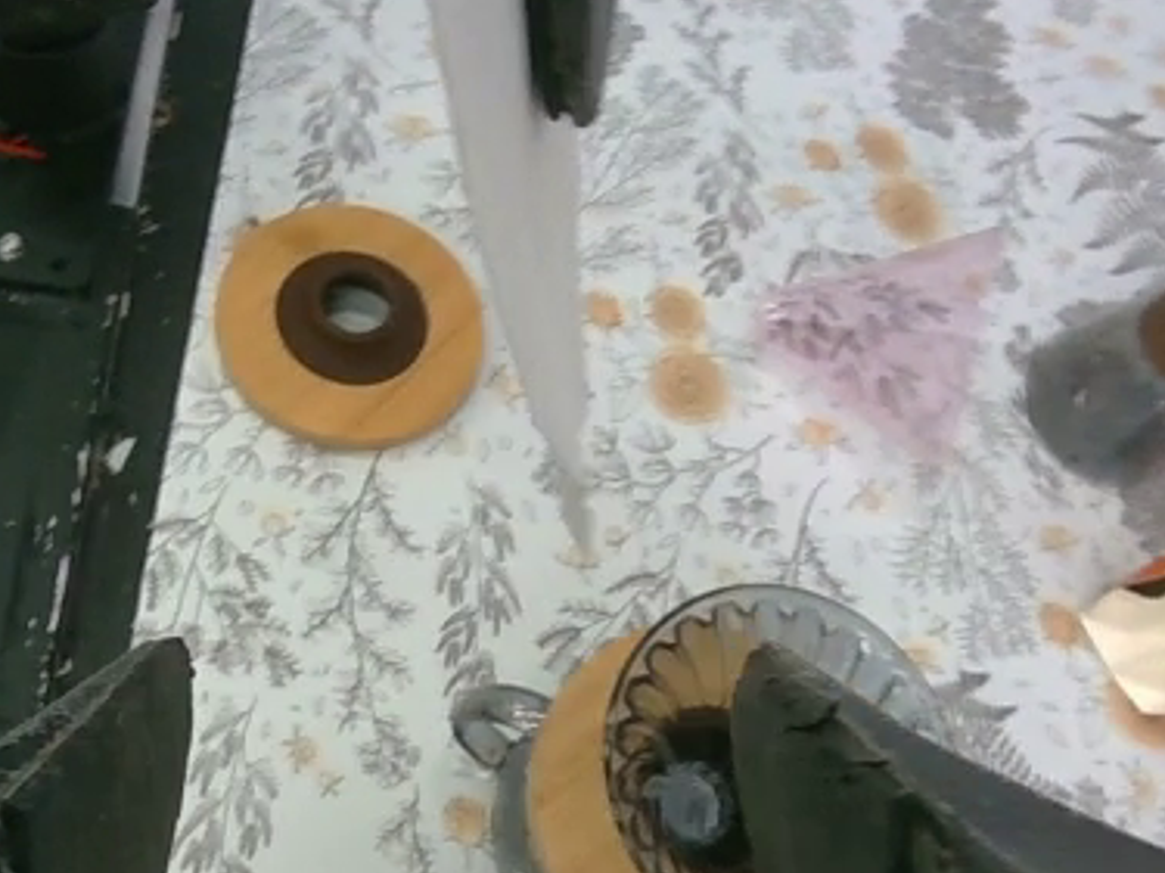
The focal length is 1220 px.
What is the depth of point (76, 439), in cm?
50.4
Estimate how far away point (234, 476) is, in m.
0.515
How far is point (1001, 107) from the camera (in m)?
0.700
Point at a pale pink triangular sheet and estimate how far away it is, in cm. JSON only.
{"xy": [886, 337], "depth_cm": 61.9}
